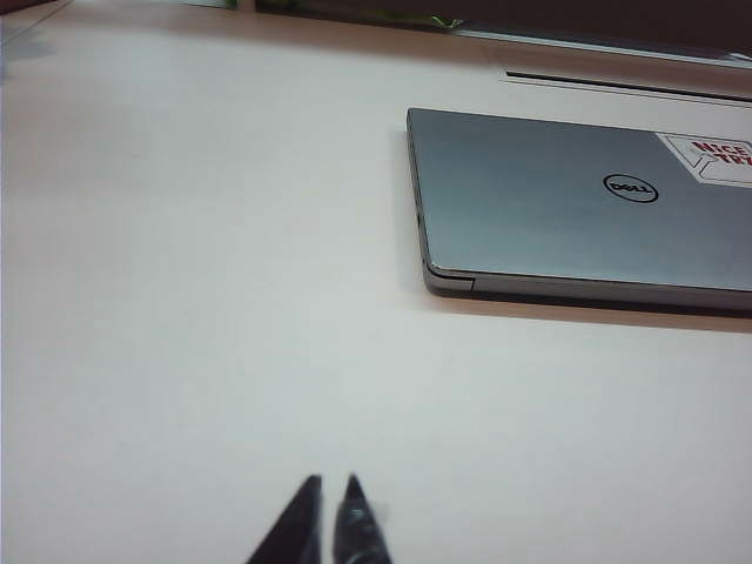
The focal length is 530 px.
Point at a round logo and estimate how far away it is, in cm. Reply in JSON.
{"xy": [630, 188], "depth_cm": 39.9}
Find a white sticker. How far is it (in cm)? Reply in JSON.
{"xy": [717, 161], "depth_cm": 45.5}
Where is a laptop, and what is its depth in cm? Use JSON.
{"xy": [555, 212], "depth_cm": 36.2}
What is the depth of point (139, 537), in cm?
19.7
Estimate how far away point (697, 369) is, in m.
0.29
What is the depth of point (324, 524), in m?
0.21
